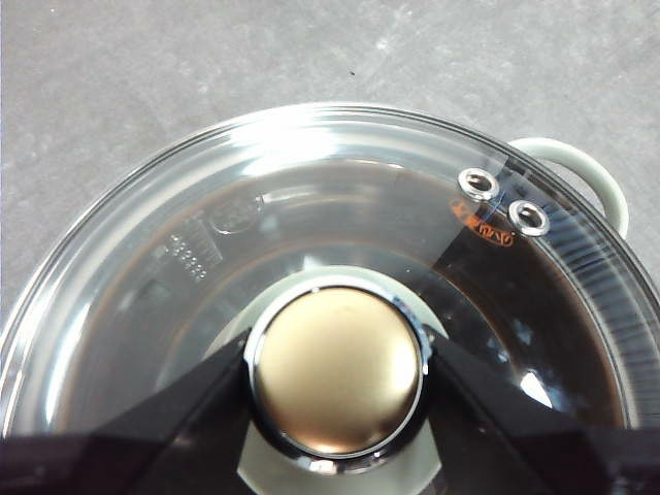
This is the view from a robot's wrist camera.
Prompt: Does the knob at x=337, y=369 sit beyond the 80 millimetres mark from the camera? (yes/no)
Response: yes

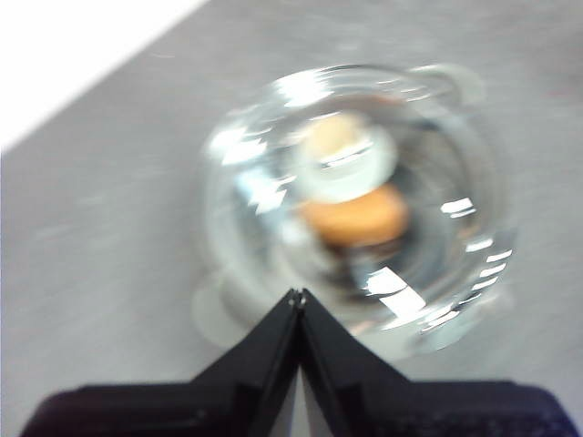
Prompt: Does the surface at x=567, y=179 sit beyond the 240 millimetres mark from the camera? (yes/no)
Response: yes

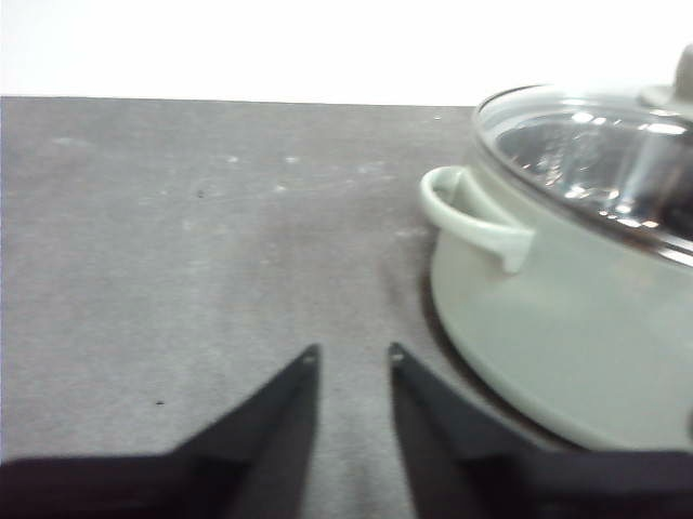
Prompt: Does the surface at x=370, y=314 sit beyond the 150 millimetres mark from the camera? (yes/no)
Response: yes

